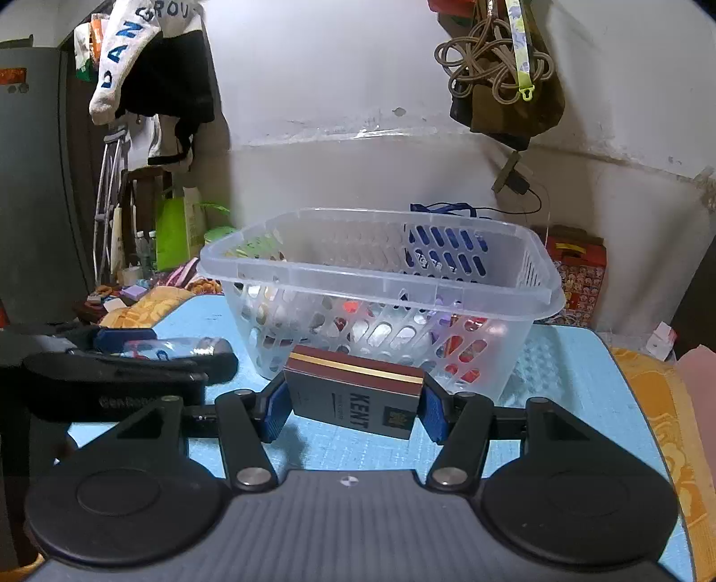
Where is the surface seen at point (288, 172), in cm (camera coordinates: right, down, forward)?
(-21.9, -42.1, 103.9)

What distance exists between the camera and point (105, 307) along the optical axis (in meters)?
1.001

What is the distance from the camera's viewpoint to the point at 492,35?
1.684ft

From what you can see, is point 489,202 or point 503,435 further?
point 489,202

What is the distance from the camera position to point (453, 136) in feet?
2.770

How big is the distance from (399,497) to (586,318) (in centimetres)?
112.2

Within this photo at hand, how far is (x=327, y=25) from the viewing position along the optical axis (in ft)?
2.558

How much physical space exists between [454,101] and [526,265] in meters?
0.576

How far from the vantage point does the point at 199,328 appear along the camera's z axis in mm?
387

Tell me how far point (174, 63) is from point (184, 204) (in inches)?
20.39

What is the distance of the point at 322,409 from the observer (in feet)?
0.414

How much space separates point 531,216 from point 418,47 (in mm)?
598

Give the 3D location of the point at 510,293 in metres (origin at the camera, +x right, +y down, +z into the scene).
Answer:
(0.087, -0.004, 0.171)

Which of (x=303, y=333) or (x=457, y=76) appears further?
(x=457, y=76)

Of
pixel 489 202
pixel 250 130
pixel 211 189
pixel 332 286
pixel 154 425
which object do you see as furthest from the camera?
pixel 211 189

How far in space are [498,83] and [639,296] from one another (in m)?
0.842

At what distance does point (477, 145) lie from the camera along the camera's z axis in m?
0.834

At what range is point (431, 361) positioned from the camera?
0.221 m

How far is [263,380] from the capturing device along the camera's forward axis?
0.305 meters

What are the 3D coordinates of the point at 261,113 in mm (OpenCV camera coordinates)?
(-316, -631, 973)

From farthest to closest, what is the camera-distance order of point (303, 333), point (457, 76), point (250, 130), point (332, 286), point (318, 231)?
point (250, 130) → point (457, 76) → point (318, 231) → point (303, 333) → point (332, 286)

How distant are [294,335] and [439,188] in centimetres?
81.1

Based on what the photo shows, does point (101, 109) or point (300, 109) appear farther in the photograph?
point (300, 109)
